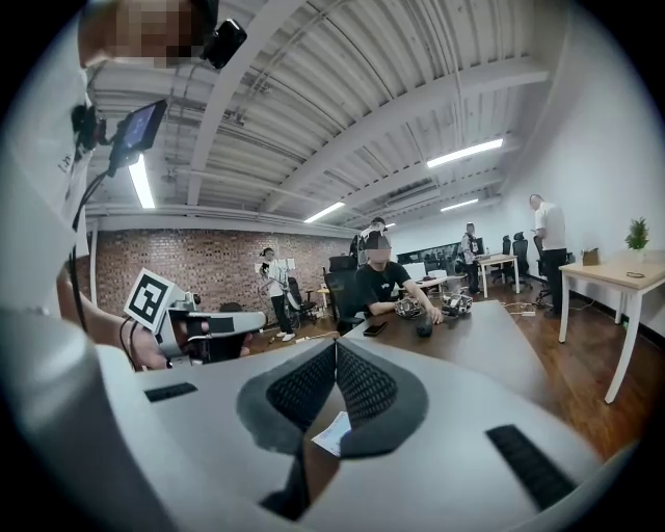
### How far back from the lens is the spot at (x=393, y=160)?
Roughly 2625 millimeters.

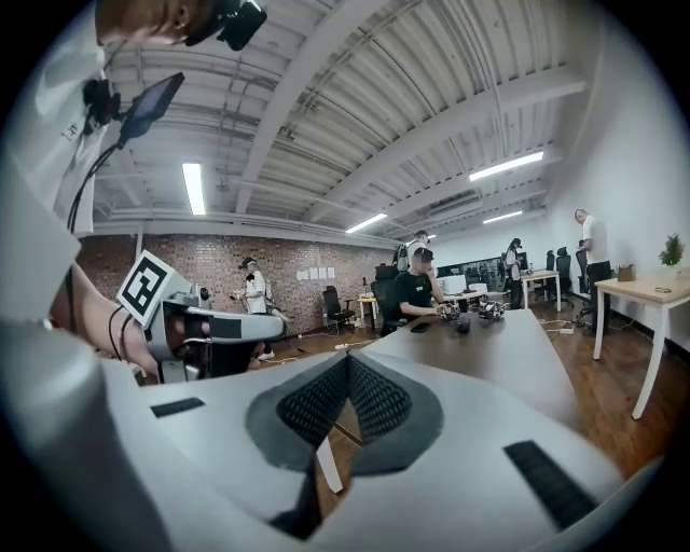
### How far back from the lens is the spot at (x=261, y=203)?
Roughly 3152 millimeters.

